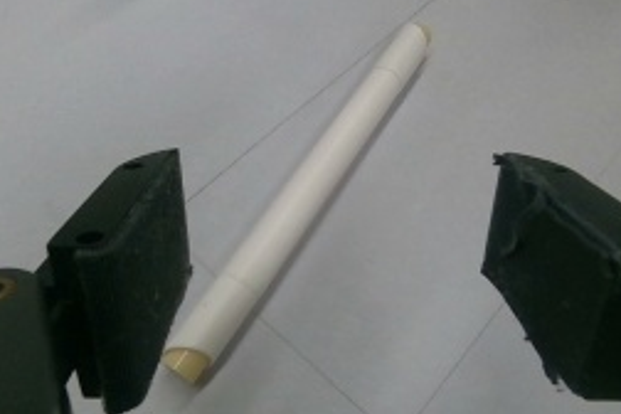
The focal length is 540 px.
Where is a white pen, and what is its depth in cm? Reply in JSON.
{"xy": [311, 193], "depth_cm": 16.4}
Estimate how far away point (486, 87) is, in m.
0.195
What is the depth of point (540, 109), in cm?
19.2
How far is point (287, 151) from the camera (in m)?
0.178
